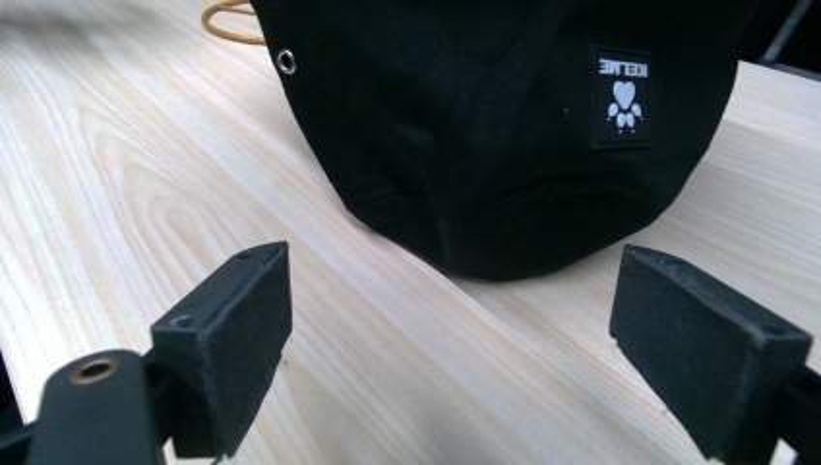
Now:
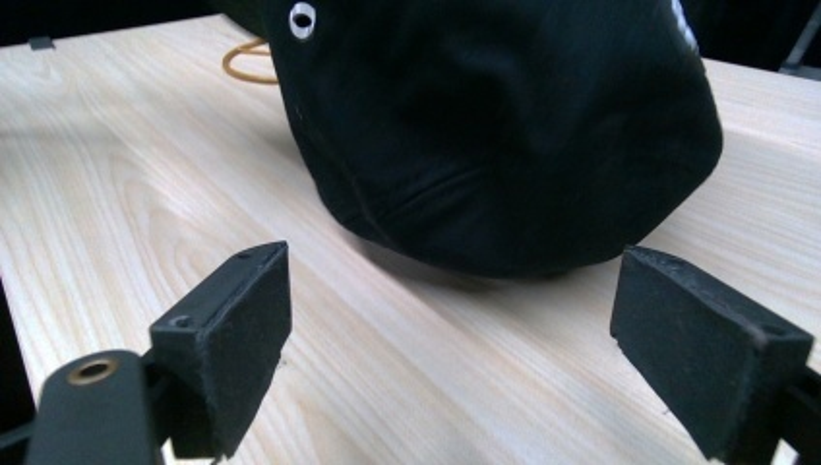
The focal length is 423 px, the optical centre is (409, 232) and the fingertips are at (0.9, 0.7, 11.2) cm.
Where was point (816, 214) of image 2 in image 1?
[807, 208]
